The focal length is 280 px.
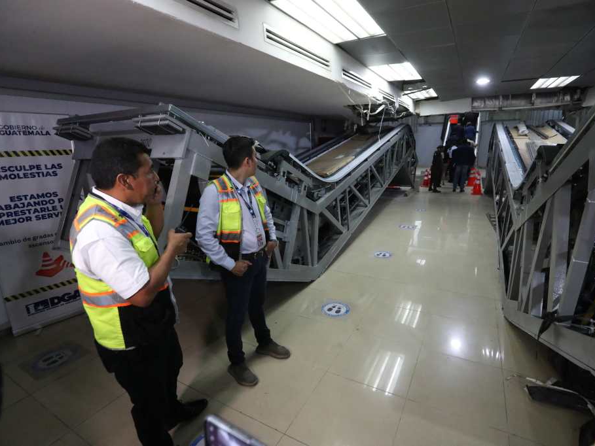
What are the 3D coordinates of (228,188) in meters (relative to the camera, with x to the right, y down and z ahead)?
(-0.48, -0.24, 2.02)

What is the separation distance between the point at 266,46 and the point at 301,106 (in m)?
3.07

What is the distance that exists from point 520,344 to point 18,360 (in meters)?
4.53

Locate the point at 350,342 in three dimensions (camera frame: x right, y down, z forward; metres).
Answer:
(0.50, 1.11, 2.60)

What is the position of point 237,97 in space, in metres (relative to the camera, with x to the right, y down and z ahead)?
(-0.90, -1.91, 4.34)

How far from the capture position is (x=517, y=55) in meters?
4.46

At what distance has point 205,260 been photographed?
265 cm

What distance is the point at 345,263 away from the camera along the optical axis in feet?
14.0

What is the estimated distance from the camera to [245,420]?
76.0 inches

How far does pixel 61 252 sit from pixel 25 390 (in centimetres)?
146

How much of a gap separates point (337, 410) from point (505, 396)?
120 centimetres

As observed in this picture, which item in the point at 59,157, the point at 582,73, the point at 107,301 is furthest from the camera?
the point at 582,73

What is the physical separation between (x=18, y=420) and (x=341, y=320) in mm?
2590

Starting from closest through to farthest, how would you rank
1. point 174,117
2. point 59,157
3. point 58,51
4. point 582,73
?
point 174,117 → point 58,51 → point 59,157 → point 582,73

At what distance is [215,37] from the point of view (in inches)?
92.1

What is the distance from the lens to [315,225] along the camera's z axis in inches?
147

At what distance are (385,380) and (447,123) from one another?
42.6 ft

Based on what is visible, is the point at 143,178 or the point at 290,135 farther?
the point at 290,135

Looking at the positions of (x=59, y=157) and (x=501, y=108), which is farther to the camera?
(x=501, y=108)

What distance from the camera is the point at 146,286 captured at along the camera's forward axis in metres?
1.24

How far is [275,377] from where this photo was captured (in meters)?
2.26

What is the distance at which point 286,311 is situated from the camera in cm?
318

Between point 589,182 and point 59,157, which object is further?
point 59,157
